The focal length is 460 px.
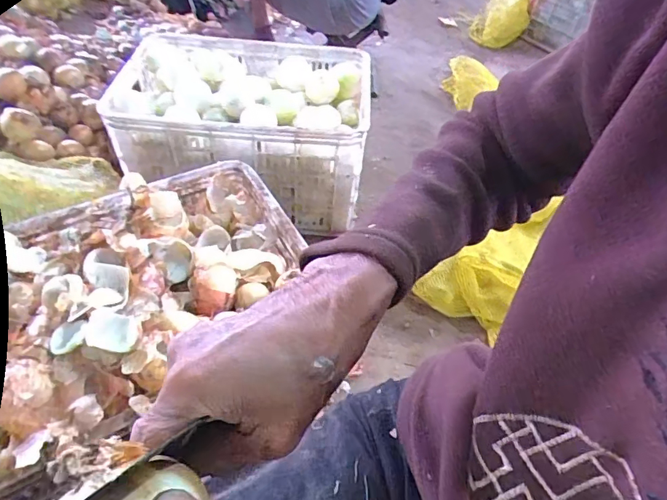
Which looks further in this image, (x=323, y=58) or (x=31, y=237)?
(x=323, y=58)

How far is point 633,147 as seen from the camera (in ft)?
0.557

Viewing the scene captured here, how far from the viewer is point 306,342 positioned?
20.6 centimetres

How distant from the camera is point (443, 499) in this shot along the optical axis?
0.918 feet

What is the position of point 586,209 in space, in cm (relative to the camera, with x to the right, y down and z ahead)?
(10.0, -1.6, 18.4)

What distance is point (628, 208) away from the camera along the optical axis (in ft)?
0.556

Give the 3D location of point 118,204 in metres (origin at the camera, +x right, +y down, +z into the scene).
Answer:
(-0.308, -0.066, 0.664)

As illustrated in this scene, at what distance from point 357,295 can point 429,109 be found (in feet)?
4.684

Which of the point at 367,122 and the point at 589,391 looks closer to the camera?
the point at 589,391

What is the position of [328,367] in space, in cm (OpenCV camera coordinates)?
(-0.2, 5.2, 20.4)

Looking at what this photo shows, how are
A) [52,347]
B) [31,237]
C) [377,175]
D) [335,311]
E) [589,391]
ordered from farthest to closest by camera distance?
1. [377,175]
2. [31,237]
3. [52,347]
4. [335,311]
5. [589,391]

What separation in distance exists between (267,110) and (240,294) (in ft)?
1.507

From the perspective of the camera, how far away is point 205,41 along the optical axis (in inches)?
44.18

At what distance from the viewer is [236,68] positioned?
106.4 centimetres

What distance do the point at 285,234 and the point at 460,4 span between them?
73.11 inches

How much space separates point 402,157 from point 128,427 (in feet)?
3.329

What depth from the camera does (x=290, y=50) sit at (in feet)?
3.618

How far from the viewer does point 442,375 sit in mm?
348

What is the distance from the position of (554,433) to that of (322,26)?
146.0 cm

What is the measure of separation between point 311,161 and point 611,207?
77.0 centimetres

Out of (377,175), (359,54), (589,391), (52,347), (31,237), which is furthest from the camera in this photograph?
(377,175)

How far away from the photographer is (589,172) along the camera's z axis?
18.6 cm

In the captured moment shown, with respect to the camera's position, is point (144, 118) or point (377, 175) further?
point (377, 175)
